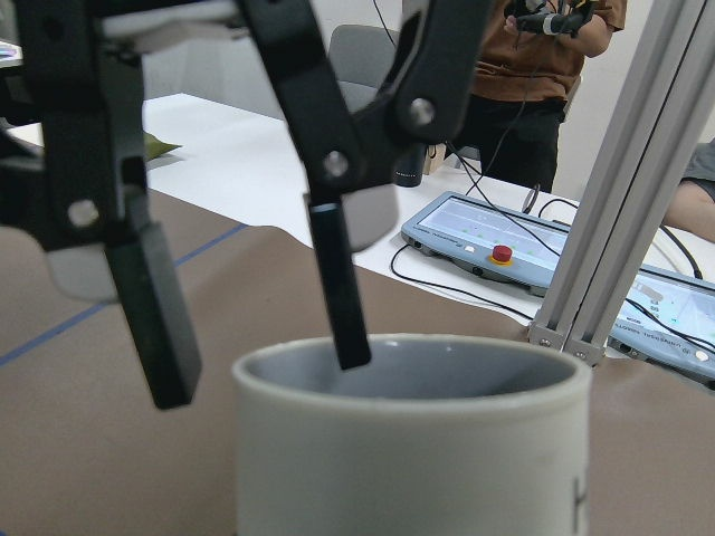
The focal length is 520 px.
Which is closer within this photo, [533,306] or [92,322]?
[92,322]

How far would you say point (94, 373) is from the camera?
1.368ft

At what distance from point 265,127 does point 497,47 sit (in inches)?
25.84

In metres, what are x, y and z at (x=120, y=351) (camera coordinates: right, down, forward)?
(-0.204, 0.073, 0.441)

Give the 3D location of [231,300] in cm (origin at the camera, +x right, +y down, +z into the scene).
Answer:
(-12.7, 3.5, 51.8)

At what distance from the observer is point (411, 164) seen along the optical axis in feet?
3.527

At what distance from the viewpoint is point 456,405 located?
8.6 centimetres

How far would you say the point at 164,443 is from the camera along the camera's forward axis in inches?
14.45

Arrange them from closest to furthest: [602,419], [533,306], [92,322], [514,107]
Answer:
[602,419] < [92,322] < [533,306] < [514,107]

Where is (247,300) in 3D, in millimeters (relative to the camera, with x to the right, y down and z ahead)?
(-112, 35, 521)

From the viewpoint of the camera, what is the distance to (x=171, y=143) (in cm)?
116.0

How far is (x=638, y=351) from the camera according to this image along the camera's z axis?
2.172 ft

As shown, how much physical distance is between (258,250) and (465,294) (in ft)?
1.060

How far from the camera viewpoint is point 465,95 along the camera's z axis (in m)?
0.104

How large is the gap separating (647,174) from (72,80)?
0.409 metres

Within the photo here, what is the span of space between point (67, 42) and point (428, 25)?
63mm

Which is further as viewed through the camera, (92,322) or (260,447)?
(92,322)

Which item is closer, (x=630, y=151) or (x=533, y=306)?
(x=630, y=151)

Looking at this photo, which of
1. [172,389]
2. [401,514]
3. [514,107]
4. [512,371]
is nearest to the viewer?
[401,514]

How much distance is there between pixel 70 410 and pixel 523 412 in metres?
0.389

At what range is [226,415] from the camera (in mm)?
394

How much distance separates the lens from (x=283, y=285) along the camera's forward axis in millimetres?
552

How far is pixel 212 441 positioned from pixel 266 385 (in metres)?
0.307
